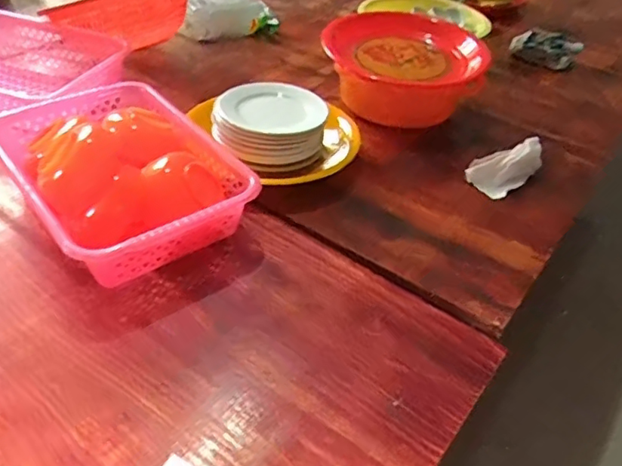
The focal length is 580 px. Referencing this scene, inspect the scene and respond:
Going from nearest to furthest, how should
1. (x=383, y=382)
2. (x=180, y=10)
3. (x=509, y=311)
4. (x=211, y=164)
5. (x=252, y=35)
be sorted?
(x=383, y=382), (x=509, y=311), (x=211, y=164), (x=180, y=10), (x=252, y=35)

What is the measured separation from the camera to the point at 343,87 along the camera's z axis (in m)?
0.92

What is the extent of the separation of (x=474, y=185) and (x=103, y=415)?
539 mm

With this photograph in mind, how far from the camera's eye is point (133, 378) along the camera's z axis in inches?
20.52

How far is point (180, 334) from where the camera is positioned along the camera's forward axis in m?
0.56

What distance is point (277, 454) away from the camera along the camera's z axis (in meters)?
0.48

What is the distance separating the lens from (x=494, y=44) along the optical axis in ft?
3.96

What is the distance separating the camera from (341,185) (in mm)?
768

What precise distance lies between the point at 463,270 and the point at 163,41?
2.419 feet

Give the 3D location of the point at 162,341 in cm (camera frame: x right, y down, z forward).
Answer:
(-14.1, 10.3, 55.3)

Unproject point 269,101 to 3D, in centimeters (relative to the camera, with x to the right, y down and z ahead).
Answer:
(-5.5, -17.7, 77.4)

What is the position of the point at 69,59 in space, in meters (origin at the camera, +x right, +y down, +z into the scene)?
(-0.392, -0.280, 0.931)

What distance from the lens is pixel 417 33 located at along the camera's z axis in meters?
0.91

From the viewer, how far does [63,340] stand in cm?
54.9

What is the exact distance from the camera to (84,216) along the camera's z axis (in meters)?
0.60

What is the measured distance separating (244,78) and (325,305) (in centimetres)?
55.1

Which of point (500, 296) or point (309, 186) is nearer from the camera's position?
point (500, 296)

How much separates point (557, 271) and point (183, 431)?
23.87 inches

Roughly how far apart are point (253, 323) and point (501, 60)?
0.82 m

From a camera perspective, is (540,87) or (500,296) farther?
(540,87)

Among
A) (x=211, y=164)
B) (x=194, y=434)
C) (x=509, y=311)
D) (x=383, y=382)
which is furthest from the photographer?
(x=211, y=164)

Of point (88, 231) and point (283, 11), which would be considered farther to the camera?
point (283, 11)

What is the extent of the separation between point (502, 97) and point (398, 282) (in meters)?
0.53
